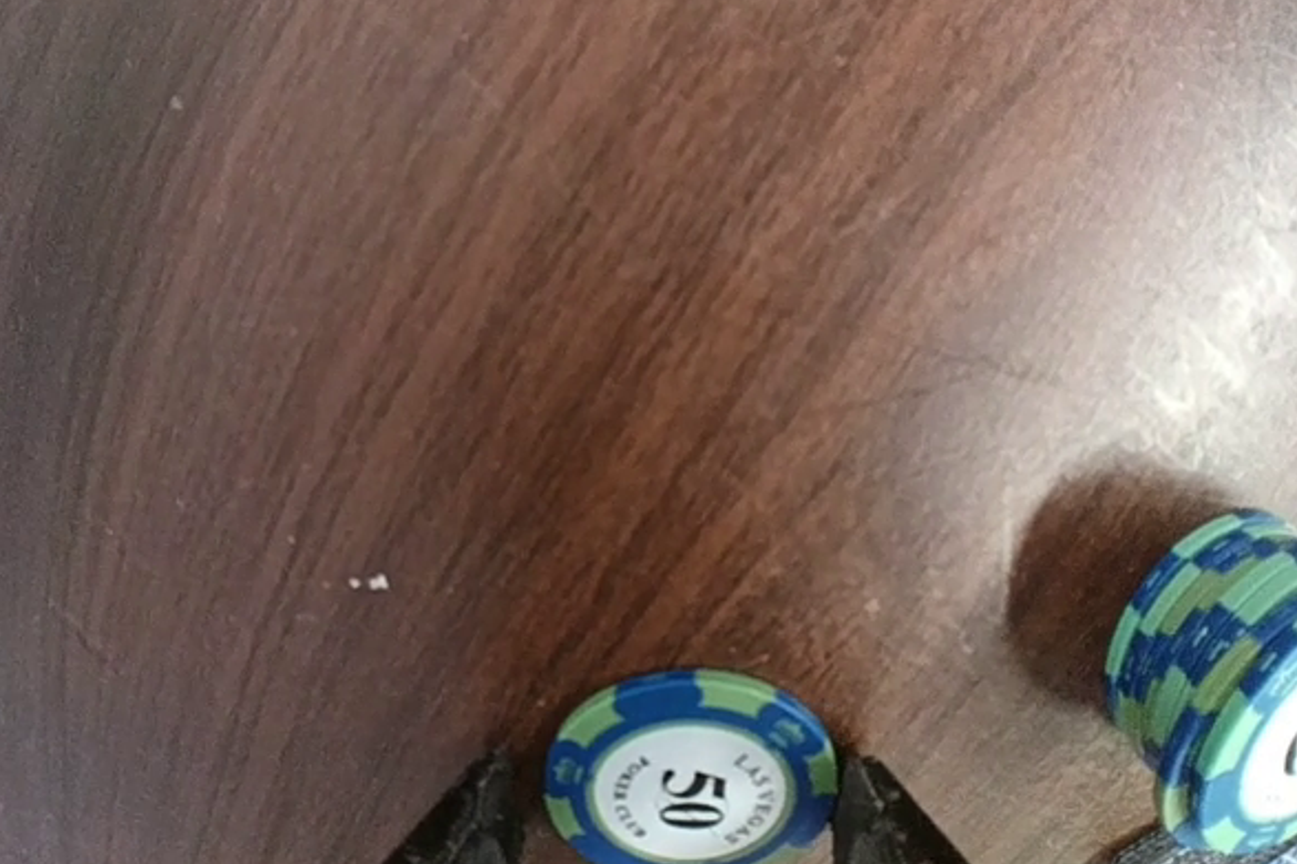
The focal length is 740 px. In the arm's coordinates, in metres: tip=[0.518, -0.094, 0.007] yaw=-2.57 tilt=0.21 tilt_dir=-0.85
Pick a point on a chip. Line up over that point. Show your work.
Chip: at (688, 781)
Going straight down, the gripper lands at: (675, 797)
Gap right in the picture ≈ 0.002 m
Gap up in the picture ≈ 0.006 m
Picture right, in the arm's axes = (cos(yaw), sin(yaw)) = (cos(-2.57), sin(-2.57)) = (-0.841, -0.541)
Picture up, in the arm's axes = (-sin(yaw), cos(yaw)) = (0.541, -0.841)
Move = gap right × picture right + gap up × picture up = 0.002 × (-0.841, -0.541) + 0.006 × (0.541, -0.841) = (0.002, -0.006) m
Target = tip + move = (0.518, -0.094) + (0.002, -0.006) = (0.520, -0.100) m
Distance to move = √(0.002² + (-0.006)²) = 0.006 m
Lined up before the move (within 0.02 m)? 0.006 < 0.02, so yes
